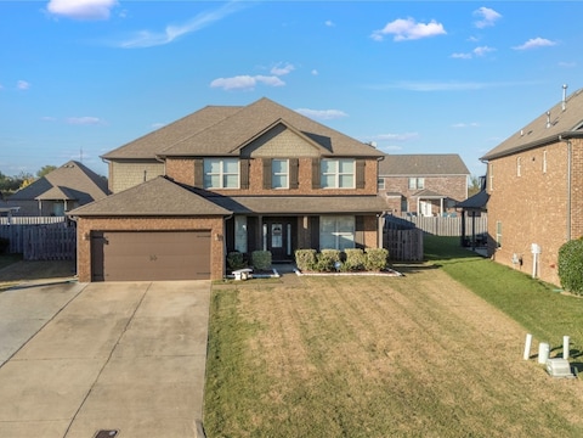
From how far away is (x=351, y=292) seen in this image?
17.2 metres

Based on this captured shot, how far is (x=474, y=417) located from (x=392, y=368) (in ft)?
7.71

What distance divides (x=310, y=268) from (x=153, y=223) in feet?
22.2

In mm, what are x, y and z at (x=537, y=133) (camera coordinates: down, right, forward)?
(-3671, 10517, 20936)

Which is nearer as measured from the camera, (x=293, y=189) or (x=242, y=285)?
(x=242, y=285)

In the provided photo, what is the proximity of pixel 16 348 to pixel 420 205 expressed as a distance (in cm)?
4890

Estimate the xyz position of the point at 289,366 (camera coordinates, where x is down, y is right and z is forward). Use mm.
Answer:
(3198, -47, 10366)

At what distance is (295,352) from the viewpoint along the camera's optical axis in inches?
443

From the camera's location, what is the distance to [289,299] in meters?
15.9

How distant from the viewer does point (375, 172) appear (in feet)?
77.0

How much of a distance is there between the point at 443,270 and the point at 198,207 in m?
11.2

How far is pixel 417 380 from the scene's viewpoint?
979 cm

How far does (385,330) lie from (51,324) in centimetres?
920

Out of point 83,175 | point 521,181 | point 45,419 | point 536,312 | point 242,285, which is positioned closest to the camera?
point 45,419

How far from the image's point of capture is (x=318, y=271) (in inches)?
802

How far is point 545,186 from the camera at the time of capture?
1902 cm

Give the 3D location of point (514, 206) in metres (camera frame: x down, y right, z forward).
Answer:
(-0.59, 10.22, 22.41)

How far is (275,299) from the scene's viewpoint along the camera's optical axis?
15874 mm

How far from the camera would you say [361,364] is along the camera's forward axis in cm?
1059

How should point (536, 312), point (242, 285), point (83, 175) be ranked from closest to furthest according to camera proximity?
point (536, 312) < point (242, 285) < point (83, 175)

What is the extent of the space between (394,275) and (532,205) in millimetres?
6431

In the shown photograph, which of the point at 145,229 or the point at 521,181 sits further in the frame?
the point at 521,181
